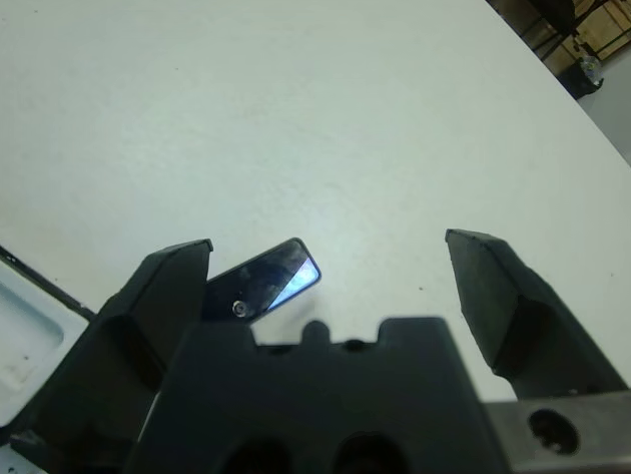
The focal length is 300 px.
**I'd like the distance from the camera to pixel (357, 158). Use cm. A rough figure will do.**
22 centimetres from the camera.

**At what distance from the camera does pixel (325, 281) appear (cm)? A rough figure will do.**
Pixel (325, 281) sits about 18 centimetres away.

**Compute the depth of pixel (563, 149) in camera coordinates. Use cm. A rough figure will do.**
It's roughly 34 centimetres from the lens.

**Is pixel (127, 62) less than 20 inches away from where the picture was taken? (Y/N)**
Y.

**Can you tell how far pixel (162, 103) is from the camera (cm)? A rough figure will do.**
Roughly 17 centimetres.

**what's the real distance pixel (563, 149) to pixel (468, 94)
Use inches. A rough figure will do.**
Around 6 inches, point to point.

